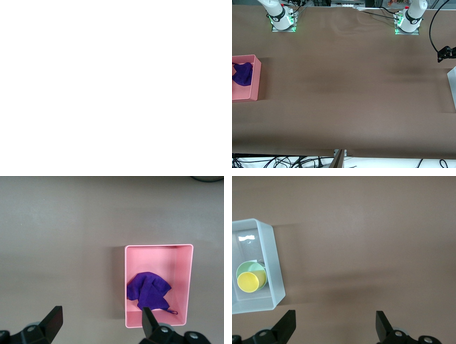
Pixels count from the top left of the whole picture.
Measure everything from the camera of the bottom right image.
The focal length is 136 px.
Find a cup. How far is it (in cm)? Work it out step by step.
Position in the image: (248, 282)
Opposite edges: (251, 271), (253, 291)
Size in the image = √((253 - 251)² + (291 - 271)²) = 20 px
Actual size ≈ 7.5 cm
Distance from the camera = focal length × actual size / size in the image = 136 × 7.5 / 20 = 51.0 cm
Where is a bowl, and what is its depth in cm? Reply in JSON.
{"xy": [249, 267], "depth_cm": 54.6}
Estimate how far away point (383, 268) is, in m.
0.55
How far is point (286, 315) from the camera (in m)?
0.13
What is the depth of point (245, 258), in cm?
57.0
